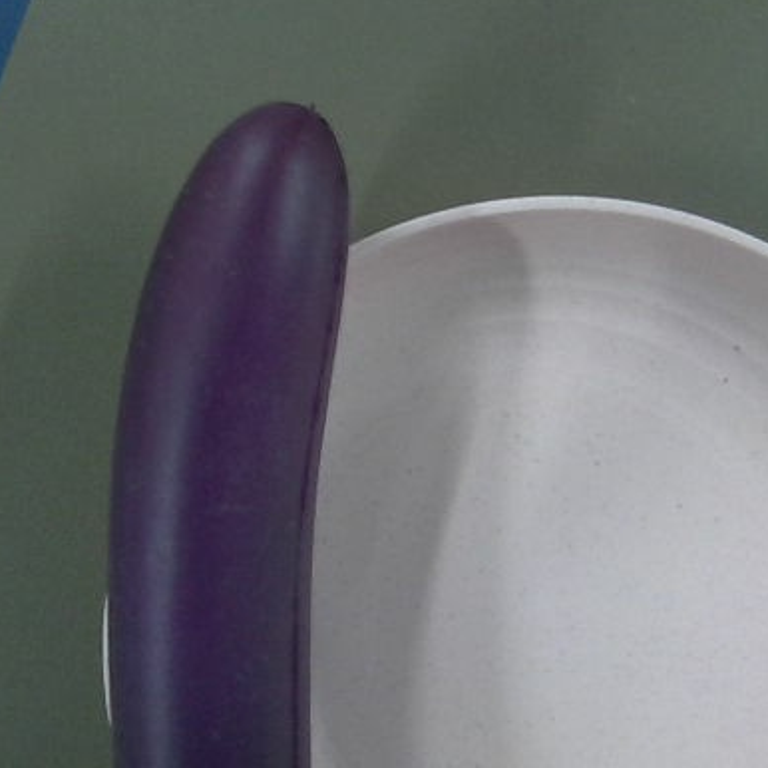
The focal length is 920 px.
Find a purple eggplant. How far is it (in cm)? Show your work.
Pixel: (233, 341)
Edges: (118, 429), (318, 444)
Apparent span = √((318 − 118)² + (444 − 429)²) = 201 px
Real span ≈ 3.8 cm
Distance from the camera = focal length × real span ÷ apparent span = 920 × 3.8 ÷ 201 = 17.4 cm
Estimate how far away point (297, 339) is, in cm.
16.9
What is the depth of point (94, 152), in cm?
23.7
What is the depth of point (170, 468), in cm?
16.5
